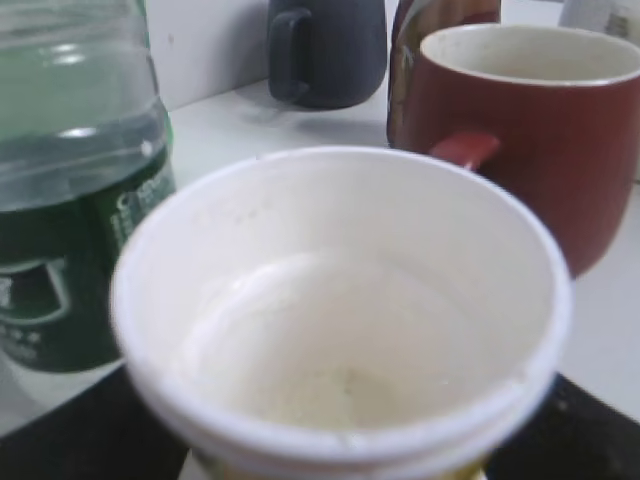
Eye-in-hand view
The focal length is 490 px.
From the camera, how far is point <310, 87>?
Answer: 34.2 cm.
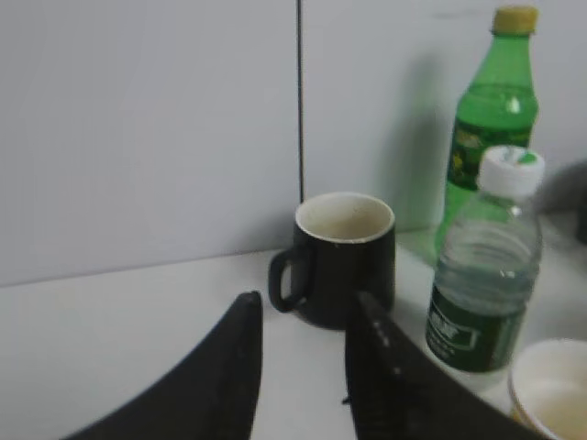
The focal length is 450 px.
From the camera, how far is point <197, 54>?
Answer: 37.8 cm.
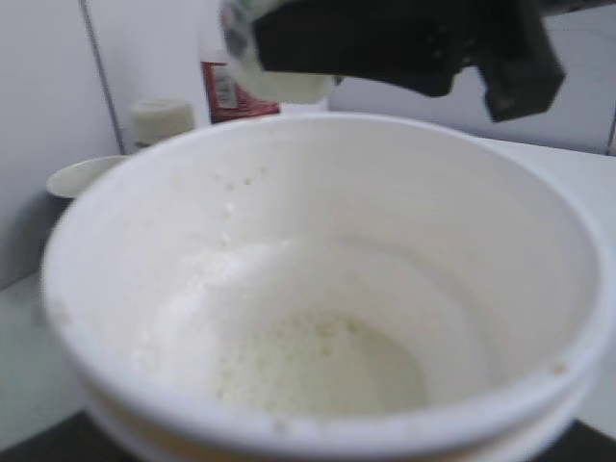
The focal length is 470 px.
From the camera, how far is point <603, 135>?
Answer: 56.6 cm.
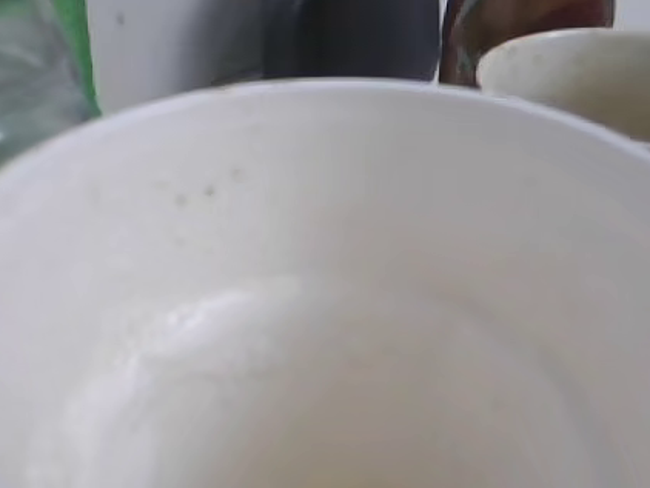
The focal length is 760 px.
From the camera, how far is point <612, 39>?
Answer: 21.8 cm.
